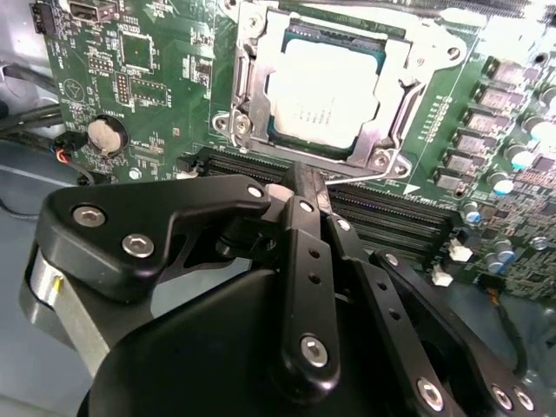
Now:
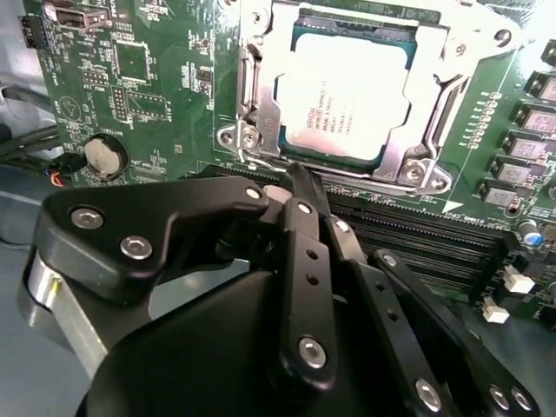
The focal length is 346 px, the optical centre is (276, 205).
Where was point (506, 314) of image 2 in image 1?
[450, 279]
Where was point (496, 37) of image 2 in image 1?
[449, 52]
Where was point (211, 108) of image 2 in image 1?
[208, 97]
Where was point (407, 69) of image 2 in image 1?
[378, 74]
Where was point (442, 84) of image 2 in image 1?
[405, 88]
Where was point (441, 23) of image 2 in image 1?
[406, 38]
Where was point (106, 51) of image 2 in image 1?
[112, 41]
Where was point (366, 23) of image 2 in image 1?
[345, 34]
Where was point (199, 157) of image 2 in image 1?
[194, 140]
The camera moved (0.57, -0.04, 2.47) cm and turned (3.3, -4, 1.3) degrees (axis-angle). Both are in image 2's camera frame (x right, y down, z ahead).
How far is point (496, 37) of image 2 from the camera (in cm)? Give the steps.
Match in image 1: (449, 52)
Lens distortion: small
Corrected for the turn = (449, 52) rotated by (-3.3, 4, -1.3) degrees = (472, 66)
Parallax in y = 66 − 37 = 29 px
Pixels from centre = 66 − 205 = -139 px
Depth = (focal length × move down − pixels from centre × move ahead) ÷ parallax = (346 × (-0.04) − (-139) × 2.47) ÷ 29 = (-13.84 − (-343.33)) ÷ 29 = 329.49 ÷ 29 = 11.4 cm
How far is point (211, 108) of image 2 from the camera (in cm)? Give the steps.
Match in image 1: (208, 97)
Lens distortion: small
Corrected for the turn = (208, 97) rotated by (-3.3, 4, -1.3) degrees = (232, 121)
Parallax in x = 232 − 211 = 21 px
Pixels from centre = 232 − 276 = -44 px
Depth = (focal length × move right − pixels from centre × move ahead) ÷ parallax = (346 × 0.57 − (-44) × 2.47) ÷ 21 = (197.22 − (-108.68)) ÷ 21 = 305.9 ÷ 21 = 14.6 cm
